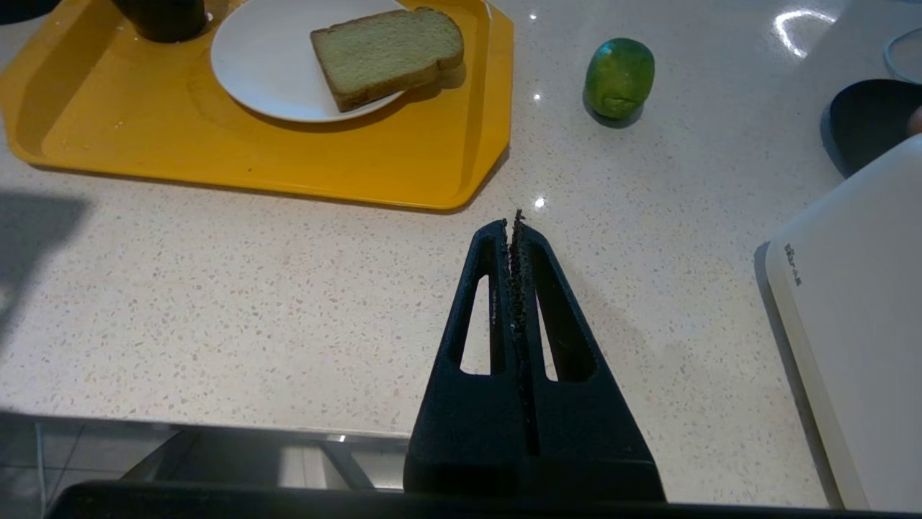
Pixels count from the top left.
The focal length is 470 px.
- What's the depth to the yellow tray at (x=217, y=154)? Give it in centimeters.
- ~39.4 centimeters
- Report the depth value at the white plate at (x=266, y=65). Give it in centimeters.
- ~43.8 centimeters
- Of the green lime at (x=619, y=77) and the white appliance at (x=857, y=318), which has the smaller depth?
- the white appliance
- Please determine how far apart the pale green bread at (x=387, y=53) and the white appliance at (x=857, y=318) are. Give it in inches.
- ~16.2 inches
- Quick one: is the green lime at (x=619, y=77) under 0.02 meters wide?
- no
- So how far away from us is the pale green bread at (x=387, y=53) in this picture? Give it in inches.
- ~16.7 inches
